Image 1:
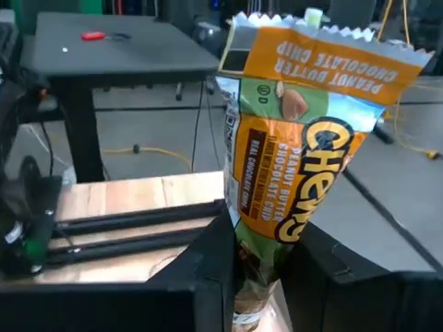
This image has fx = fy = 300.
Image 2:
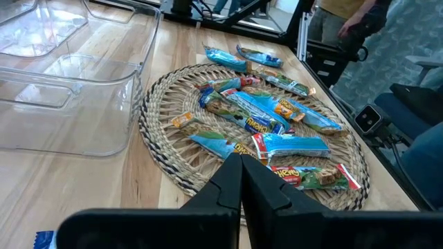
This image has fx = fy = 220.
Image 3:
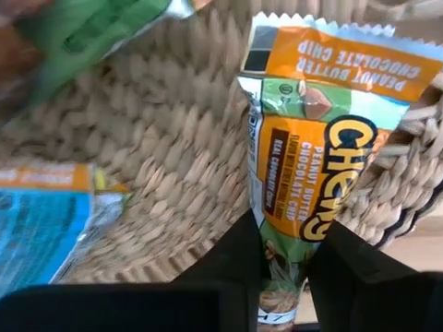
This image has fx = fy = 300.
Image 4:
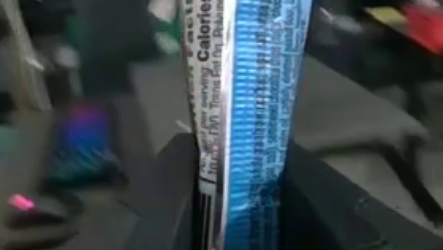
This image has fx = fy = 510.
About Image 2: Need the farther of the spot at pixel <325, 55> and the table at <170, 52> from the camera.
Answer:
the spot at pixel <325, 55>
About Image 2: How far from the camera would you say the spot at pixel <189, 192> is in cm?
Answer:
22.6 centimeters
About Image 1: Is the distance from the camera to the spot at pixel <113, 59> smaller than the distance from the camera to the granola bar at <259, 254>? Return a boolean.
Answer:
false
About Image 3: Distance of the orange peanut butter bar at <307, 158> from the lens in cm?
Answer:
6.7 centimeters
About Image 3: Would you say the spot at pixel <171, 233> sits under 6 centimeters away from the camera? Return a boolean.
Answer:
false
